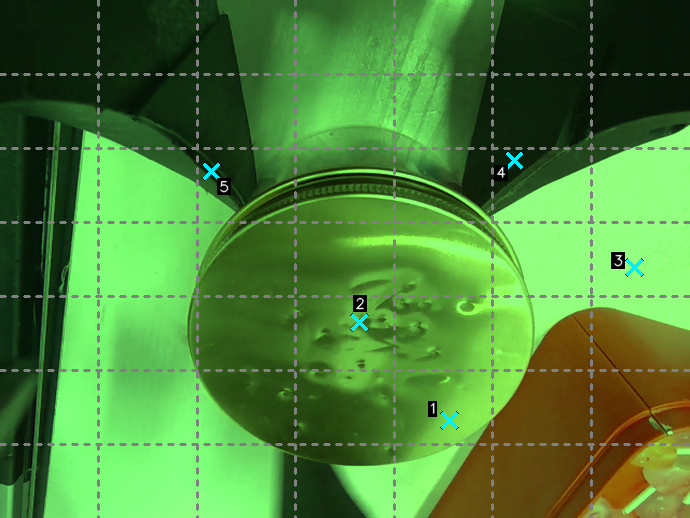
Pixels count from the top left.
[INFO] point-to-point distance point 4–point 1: 68 millimeters
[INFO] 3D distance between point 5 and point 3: 159 millimeters
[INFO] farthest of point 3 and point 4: point 3
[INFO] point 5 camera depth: 102 millimeters
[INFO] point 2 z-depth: 95 millimeters
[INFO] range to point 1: 109 millimeters
